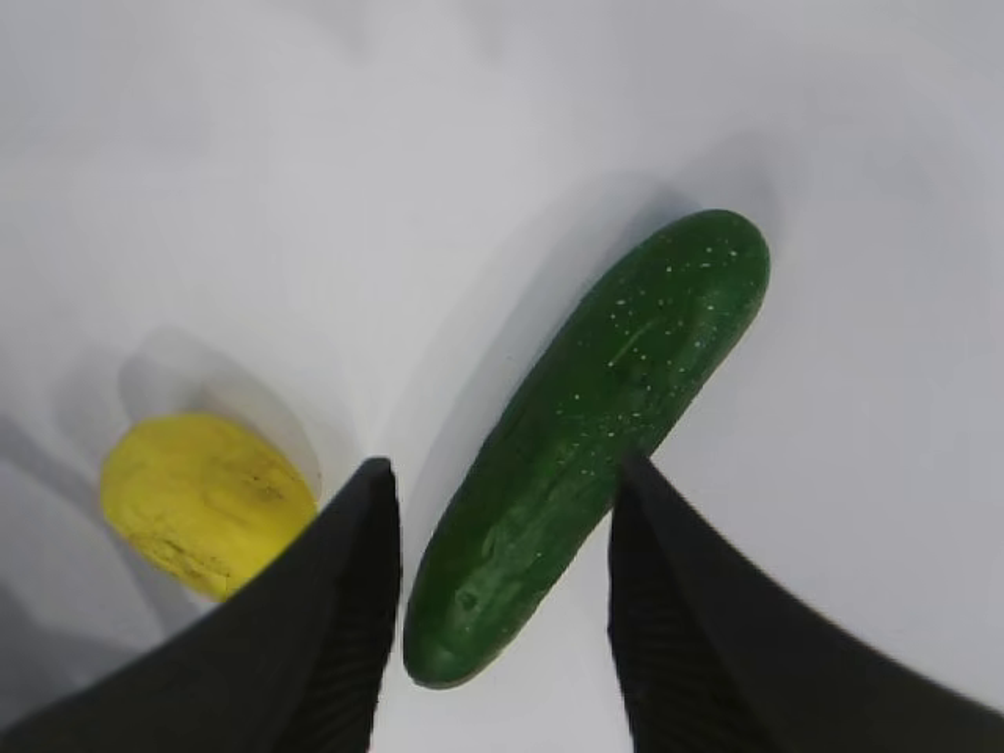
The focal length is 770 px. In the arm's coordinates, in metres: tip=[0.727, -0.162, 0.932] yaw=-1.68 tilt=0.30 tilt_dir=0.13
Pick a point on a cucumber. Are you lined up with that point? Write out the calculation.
Cucumber: pixel (589, 447)
Going straight down, the gripper lands at: (518, 378)
Error right in the image ≈ 0.021 m
Error up in the image ≈ -0.017 m
Image right, in the arm's axes = (cos(yaw), sin(yaw)) = (cos(-1.68), sin(-1.68)) = (-0.109, -0.994)
Image up, in the arm's axes = (-sin(yaw), cos(yaw)) = (0.994, -0.109)
Move = error right * image right + error up * image up = 0.021 * (-0.109, -0.994) + (-0.017) * (0.994, -0.109) = (-0.019, -0.019) m
Target = tip + move = (0.727, -0.162) + (-0.019, -0.019) = (0.708, -0.181) m
Length of the move = sqrt((-0.019)^2 + (-0.019)^2) = 0.027 m
Lined up (within 0.02 m)? 0.027 >= 0.02, so no
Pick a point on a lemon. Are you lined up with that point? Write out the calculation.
Lemon: pixel (201, 499)
Going straight down, the gripper lands at: (518, 378)
Error right in the image ≈ -0.091 m
Error up in the image ≈ -0.032 m
Image right, in the arm's axes = (cos(yaw), sin(yaw)) = (cos(-1.68), sin(-1.68)) = (-0.109, -0.994)
Image up, in the arm's axes = (-sin(yaw), cos(yaw)) = (0.994, -0.109)
Move = error right * image right + error up * image up = -0.091 * (-0.109, -0.994) + (-0.032) * (0.994, -0.109) = (-0.022, 0.094) m
Target = tip + move = (0.727, -0.162) + (-0.022, 0.094) = (0.705, -0.068) m
Length of the move = sqrt((-0.022)^2 + 0.094^2) = 0.097 m
Lined up (within 0.02 m)? 0.097 >= 0.02, so no
